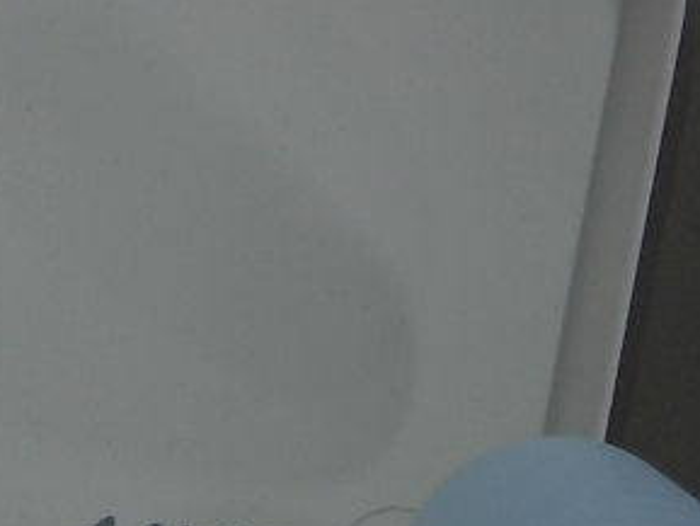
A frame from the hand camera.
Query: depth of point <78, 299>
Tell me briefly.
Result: 25.1 centimeters or so.
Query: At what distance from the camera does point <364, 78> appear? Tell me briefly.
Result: Its depth is about 25.8 centimeters.
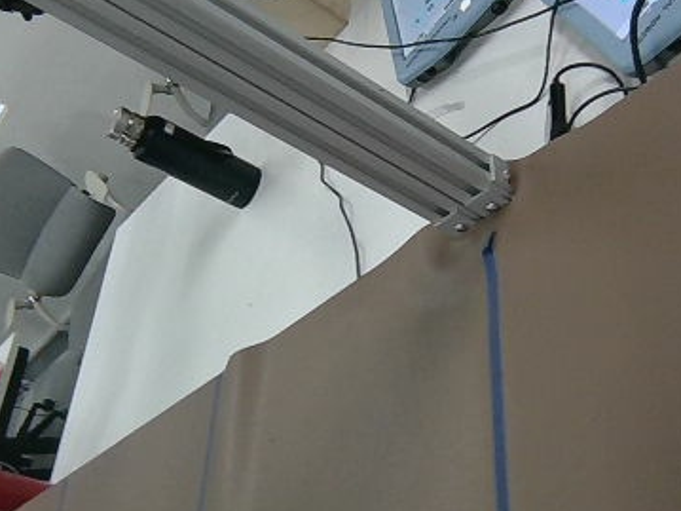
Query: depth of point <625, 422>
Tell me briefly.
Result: 47.3 centimeters or so.
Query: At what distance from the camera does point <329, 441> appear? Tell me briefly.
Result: Its depth is about 70.9 centimeters.
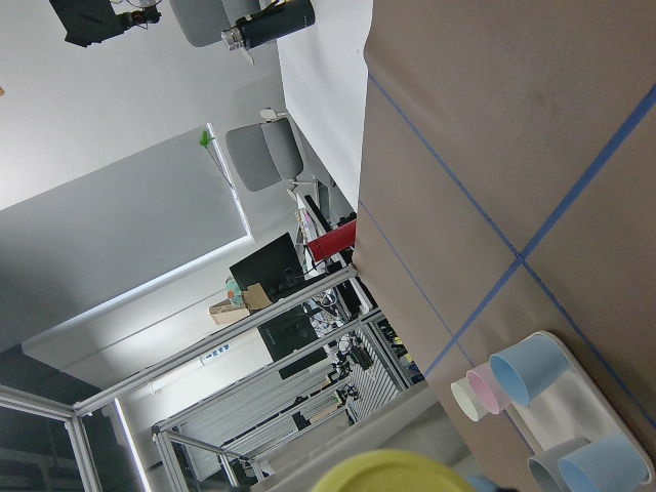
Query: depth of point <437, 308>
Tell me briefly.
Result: 101.0 centimeters or so.
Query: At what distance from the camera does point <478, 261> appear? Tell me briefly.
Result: Its depth is about 75.3 centimeters.
